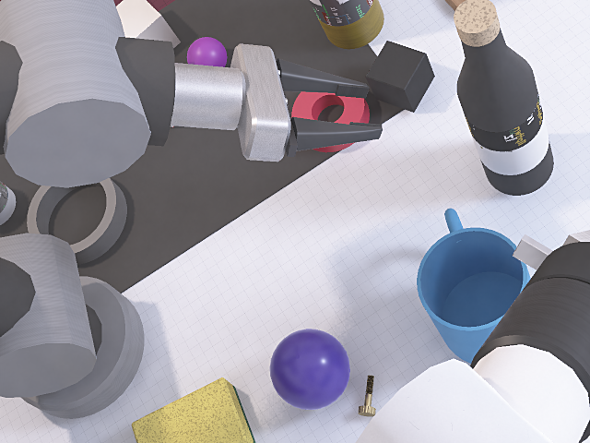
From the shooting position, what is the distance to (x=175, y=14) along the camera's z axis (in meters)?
1.171

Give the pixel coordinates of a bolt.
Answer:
(367, 405)

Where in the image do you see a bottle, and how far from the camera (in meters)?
[501, 103], 0.838 meters

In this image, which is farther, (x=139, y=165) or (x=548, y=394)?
(x=139, y=165)

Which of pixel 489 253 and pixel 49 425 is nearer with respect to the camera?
pixel 489 253

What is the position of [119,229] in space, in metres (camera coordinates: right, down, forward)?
(-0.169, 0.008, 1.073)

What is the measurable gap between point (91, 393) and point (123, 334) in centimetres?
5.8

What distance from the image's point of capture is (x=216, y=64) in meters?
1.094

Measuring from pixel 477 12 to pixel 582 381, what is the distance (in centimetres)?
35.6

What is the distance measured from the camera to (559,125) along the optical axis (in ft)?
3.222

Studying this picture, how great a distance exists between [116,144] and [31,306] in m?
0.210

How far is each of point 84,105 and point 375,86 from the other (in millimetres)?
376

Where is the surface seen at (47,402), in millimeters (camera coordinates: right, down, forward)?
(-219, 160, 984)

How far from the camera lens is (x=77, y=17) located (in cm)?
74.6

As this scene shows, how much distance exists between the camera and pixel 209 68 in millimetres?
787

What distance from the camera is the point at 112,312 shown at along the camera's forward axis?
1002 mm

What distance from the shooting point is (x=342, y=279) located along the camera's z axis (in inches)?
38.81

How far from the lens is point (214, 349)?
996 millimetres

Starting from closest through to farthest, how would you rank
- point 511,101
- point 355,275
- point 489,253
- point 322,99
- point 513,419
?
point 513,419
point 511,101
point 489,253
point 355,275
point 322,99
